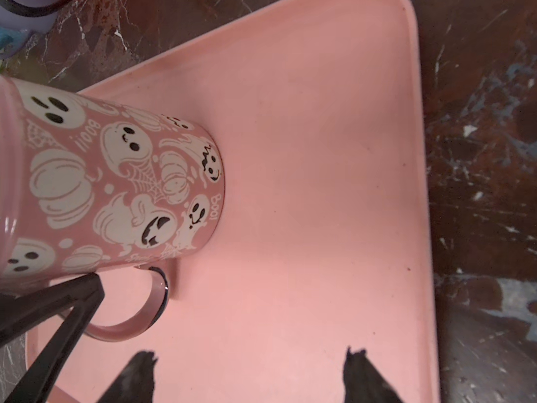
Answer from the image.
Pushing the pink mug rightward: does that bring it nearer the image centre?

yes

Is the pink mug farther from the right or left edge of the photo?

right

